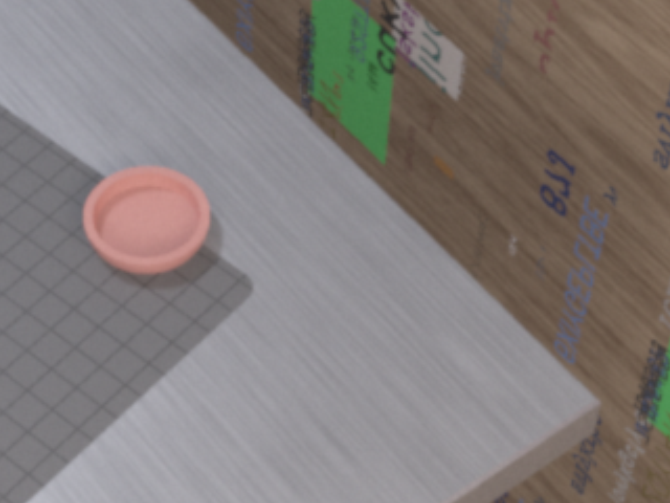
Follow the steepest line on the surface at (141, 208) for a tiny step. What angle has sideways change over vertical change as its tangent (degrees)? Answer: 90
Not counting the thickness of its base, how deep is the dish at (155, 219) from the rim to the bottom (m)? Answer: 0.008
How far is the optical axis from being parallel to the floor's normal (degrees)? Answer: 38
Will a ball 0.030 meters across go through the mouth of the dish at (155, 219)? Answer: Yes
